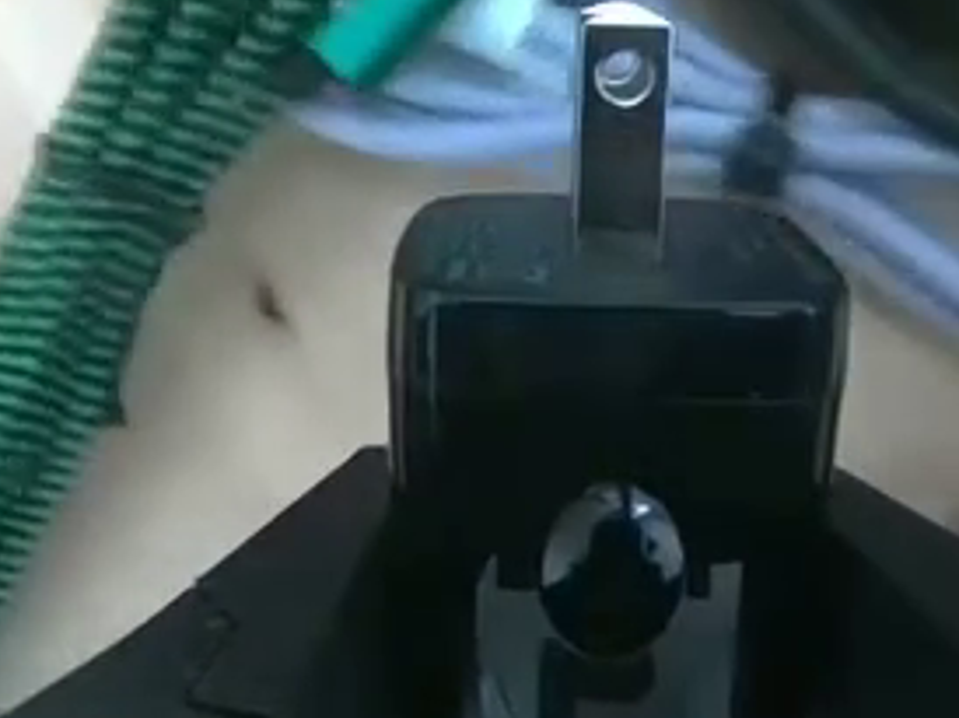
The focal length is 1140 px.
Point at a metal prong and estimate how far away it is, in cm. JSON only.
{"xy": [621, 29], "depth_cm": 8.0}
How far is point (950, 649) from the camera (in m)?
0.068
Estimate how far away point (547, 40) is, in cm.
11.0
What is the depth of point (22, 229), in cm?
11.6
